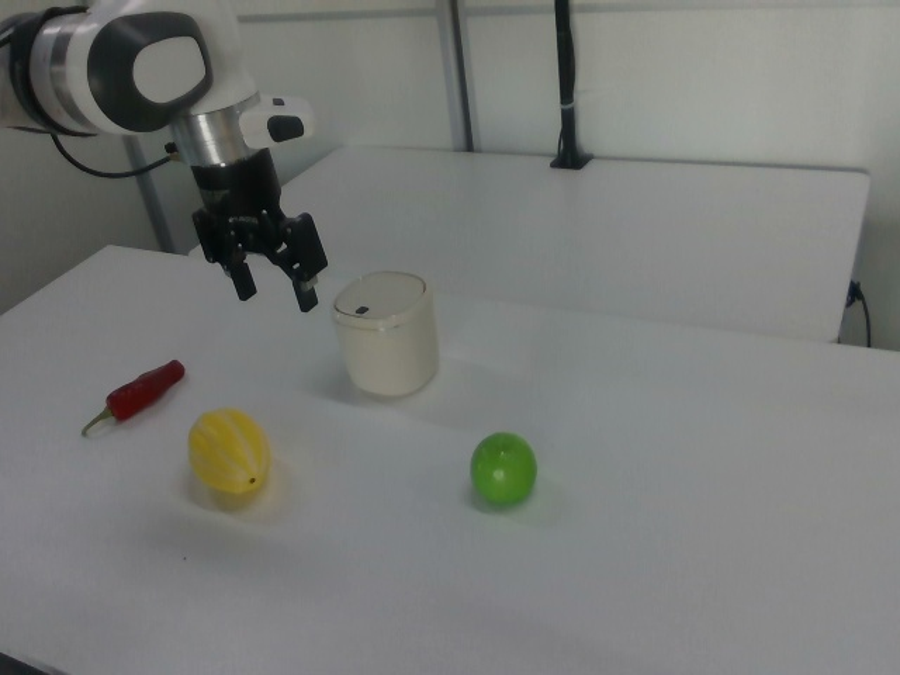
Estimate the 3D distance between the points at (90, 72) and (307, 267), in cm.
26.2
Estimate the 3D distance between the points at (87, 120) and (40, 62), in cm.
5.6
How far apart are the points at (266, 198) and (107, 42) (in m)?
0.209
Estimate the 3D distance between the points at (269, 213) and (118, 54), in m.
0.212
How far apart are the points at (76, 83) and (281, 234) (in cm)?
24.4
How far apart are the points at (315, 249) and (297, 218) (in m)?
0.037
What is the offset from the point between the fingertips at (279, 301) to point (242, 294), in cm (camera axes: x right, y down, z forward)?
-4.1, -0.8, 1.1
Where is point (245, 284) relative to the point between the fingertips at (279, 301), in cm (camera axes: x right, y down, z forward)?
-3.9, -1.9, 1.3
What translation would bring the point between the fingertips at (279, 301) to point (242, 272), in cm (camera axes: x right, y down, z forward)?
-4.0, -3.2, 0.6
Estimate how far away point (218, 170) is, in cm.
79.4
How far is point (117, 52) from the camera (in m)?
0.646
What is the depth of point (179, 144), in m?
0.775
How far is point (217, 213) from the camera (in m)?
0.810
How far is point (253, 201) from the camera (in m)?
0.805
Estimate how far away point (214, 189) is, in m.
0.795
